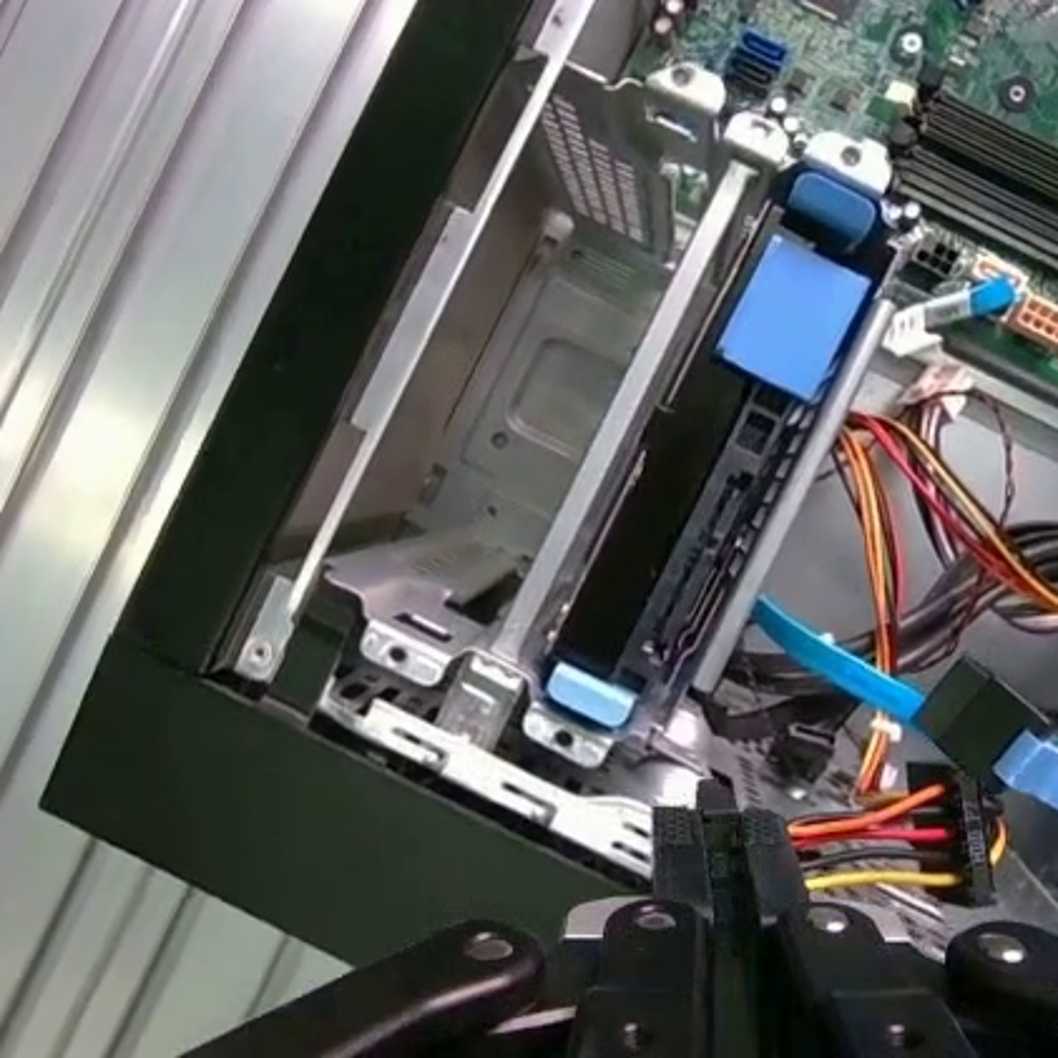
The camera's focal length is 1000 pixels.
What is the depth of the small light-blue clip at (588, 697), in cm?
19.3
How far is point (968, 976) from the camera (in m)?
0.10
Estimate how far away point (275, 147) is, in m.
0.35
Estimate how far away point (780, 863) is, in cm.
13.1
